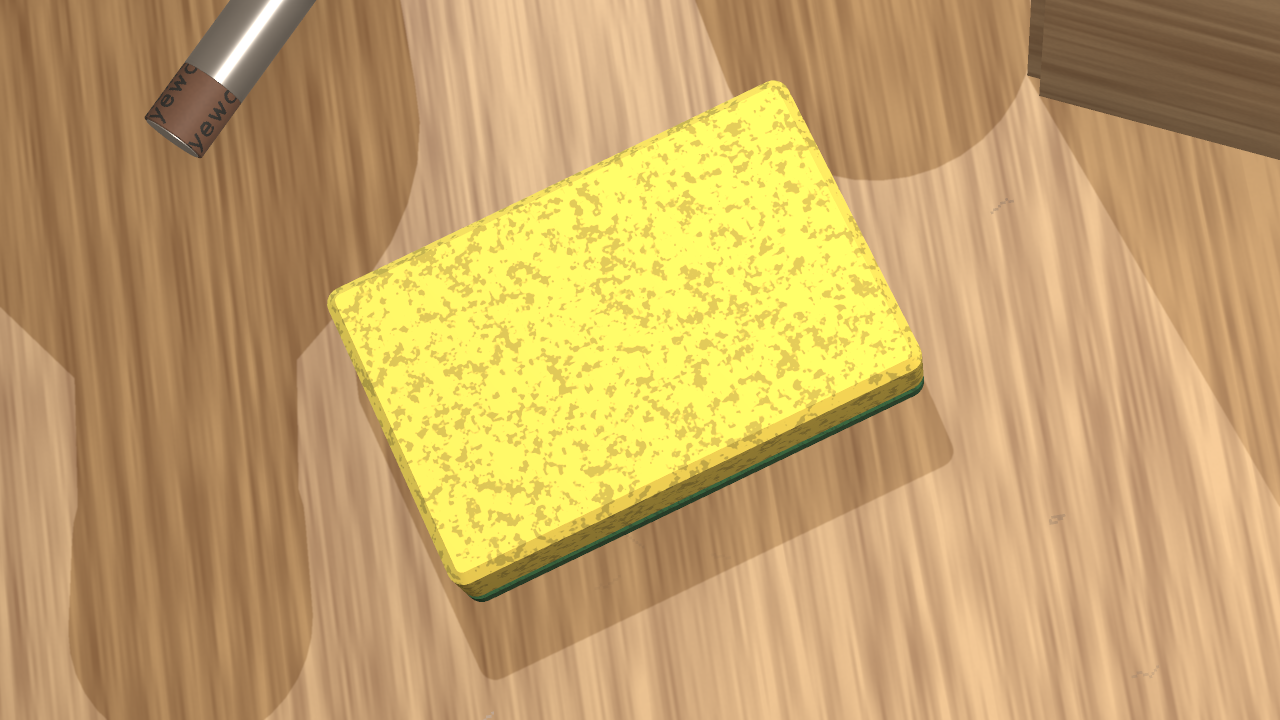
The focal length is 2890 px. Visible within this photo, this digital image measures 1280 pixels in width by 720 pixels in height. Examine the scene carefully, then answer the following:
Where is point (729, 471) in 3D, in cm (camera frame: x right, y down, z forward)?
(1.7, 2.2, 56.0)

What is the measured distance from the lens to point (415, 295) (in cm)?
56.3

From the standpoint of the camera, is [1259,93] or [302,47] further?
[302,47]

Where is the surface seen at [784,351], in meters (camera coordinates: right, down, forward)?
(0.028, -0.002, 0.552)

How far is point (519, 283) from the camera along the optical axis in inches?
22.08

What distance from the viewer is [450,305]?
0.561m

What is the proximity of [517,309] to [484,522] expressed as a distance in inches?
1.66

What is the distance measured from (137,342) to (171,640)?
6.2 cm

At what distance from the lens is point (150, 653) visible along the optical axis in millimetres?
577

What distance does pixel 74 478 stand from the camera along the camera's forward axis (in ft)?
1.927

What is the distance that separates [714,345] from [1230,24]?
114mm

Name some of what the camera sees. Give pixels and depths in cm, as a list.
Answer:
- sponge (626,342): 55.6 cm

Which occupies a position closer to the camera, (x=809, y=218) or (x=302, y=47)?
(x=809, y=218)

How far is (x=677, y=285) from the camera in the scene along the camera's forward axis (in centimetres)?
55.7

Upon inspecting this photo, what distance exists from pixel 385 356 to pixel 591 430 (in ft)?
0.142

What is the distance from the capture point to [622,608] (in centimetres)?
56.9

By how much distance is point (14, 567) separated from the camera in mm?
585
